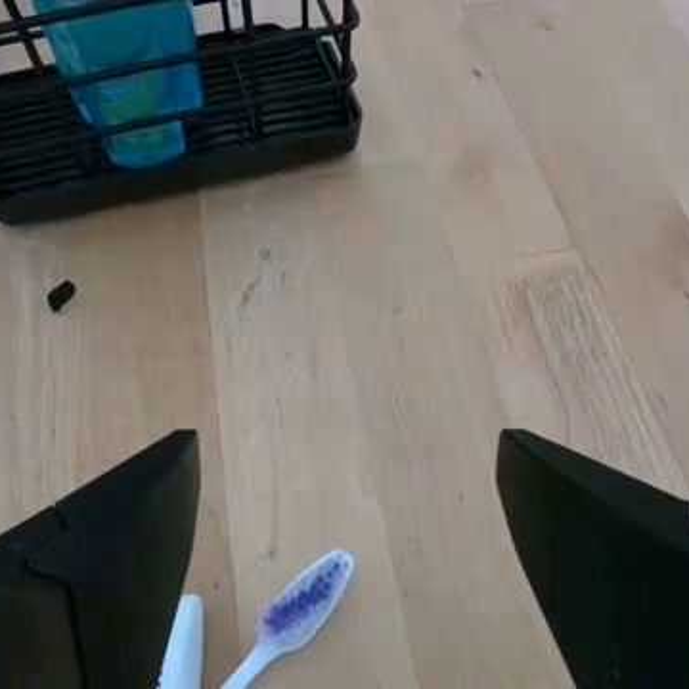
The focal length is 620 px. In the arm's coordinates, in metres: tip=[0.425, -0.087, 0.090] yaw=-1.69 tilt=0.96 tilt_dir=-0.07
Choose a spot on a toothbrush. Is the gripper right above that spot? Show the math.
Toothbrush: at (295, 615)
Where the gripper would land: (342, 560)
Offset right in the image ~ -0.012 m
Offset up in the image ~ -0.014 m
Image right, in the arm's axes = (cos(yaw), sin(yaw)) = (cos(-1.69), sin(-1.69)) = (-0.119, -0.993)
Image up, in the arm's axes = (-sin(yaw), cos(yaw)) = (0.993, -0.119)
Move = offset right * image right + offset up * image up = -0.012 * (-0.119, -0.993) + (-0.014) * (0.993, -0.119) = (-0.012, 0.014) m
Target = tip + move = (0.425, -0.087) + (-0.012, 0.014) = (0.413, -0.073) m
Length of the move = sqrt((-0.012)**2 + 0.014**2) = 0.018 m
Lined up (within 0.02 m)? 0.018 < 0.02, so yes
